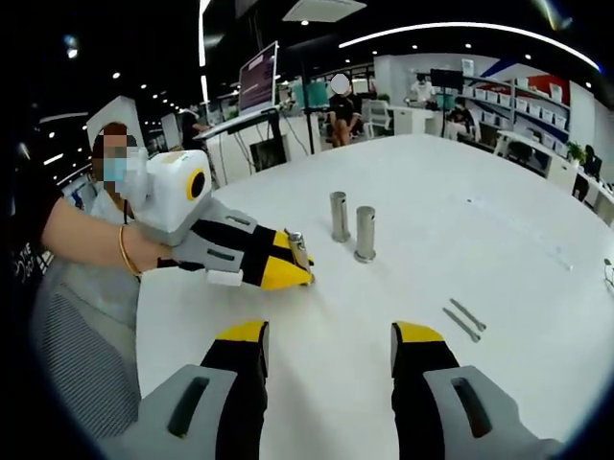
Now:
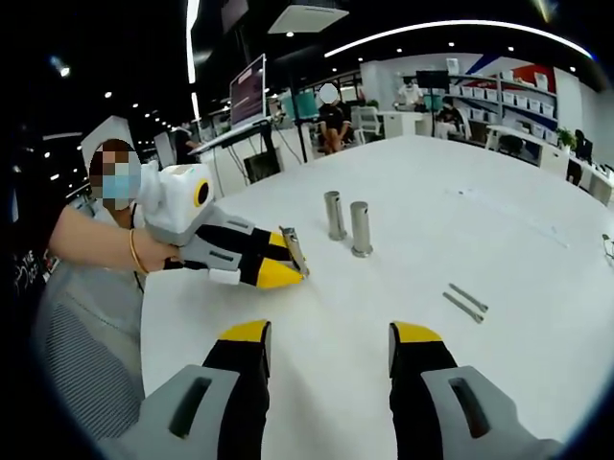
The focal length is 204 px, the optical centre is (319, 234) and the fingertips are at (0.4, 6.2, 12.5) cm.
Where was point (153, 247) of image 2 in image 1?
[144, 246]
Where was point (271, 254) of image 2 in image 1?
[275, 254]
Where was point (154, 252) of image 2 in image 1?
[145, 251]
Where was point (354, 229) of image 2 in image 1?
[359, 233]
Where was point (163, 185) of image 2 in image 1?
[151, 176]
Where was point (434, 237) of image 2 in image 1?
[438, 246]
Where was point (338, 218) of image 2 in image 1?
[342, 220]
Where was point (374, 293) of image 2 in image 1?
[375, 301]
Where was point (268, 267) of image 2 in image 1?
[273, 268]
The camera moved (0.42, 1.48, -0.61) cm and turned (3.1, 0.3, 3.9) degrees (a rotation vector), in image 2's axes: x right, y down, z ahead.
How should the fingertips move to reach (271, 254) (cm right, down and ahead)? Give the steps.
Same point in image 1: (275, 254)
Lens distortion: small
Without the rotation = (275, 254) rotated by (-3.1, -0.3, -3.9) degrees = (275, 268)
Parallax in y = 268 - 254 = 14 px
Pixels from centre = 268 - 234 = 34 px
Depth = (focal length · move down - pixels from centre · move ahead) / parallax = (204 · 1.48 - 34 · (-0.61)) / 14 = (301.92 - (-20.74)) / 14 = 322.66 / 14 = 23.0 cm
Right of the camera ≈ -5.6 cm
Down from the camera ≈ 2.3 cm
From the fingertips = (right, down, depth) - fingertips = (-5.6, 2.3, 23.0) - (0.4, 6.2, 12.5) = (-6.0, -3.9, 10.5) cm
Between the fingers? no
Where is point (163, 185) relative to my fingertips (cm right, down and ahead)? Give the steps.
Same point in image 1: (151, 176)
Lens distortion: too large to triangulate
Depth ≈ 13.6 cm
Right of the camera ≈ -13.7 cm
Down from the camera ≈ -4.3 cm
From the fingertips = (right, down, depth) - fingertips = (-13.7, -4.3, 13.6) - (0.4, 6.2, 12.5) = (-14.1, -10.5, 1.1) cm
Between the fingers? no
